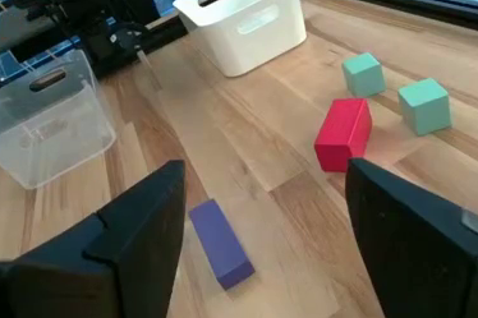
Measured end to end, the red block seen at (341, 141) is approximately seven centimetres.
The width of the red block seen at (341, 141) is four centimetres.
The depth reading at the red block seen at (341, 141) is thirty-two centimetres.
